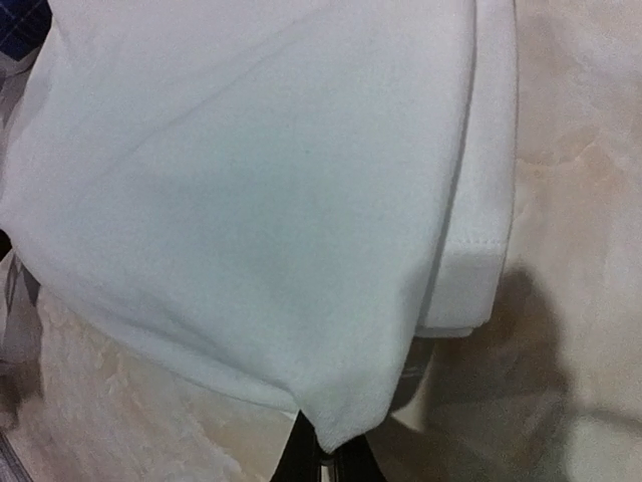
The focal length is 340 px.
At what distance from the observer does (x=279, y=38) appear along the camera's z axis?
111 mm

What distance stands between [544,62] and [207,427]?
18.8cm

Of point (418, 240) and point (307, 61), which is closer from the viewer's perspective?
point (418, 240)

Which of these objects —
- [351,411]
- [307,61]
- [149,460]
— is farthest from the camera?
[149,460]

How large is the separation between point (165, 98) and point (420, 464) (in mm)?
172

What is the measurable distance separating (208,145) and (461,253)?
0.304ft

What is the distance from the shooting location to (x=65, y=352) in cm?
16.9

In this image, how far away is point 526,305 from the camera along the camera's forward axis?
0.284ft

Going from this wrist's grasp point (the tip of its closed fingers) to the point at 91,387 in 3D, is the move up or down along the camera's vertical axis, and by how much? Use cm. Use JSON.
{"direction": "down", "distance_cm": 3.3}

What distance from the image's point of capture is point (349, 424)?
75mm

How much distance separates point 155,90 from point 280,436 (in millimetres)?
146

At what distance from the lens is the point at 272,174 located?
10.5 centimetres

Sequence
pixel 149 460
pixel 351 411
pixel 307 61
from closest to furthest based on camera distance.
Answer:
pixel 351 411
pixel 307 61
pixel 149 460

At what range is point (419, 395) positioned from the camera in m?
0.094

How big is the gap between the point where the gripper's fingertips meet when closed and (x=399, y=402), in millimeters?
23

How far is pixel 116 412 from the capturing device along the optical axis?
0.144 m

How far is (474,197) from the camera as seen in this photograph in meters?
0.085

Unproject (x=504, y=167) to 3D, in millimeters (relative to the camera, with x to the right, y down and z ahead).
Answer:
(52, -21, 87)

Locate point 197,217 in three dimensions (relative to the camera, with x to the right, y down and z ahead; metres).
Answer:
(-0.044, -0.008, 0.114)

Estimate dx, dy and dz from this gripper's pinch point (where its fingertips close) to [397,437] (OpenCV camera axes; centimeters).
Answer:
(2.3, 1.0, 0.1)

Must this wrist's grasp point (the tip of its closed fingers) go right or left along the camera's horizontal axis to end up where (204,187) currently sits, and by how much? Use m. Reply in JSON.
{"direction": "left", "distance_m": 0.043}

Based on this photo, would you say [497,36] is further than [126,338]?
No

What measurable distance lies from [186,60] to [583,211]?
0.530ft

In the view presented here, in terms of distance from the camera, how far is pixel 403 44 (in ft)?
0.303

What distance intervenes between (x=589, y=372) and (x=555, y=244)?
41 mm

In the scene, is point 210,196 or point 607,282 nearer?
point 607,282

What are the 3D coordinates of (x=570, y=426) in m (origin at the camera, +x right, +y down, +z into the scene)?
(0.076, 0.057, 0.075)
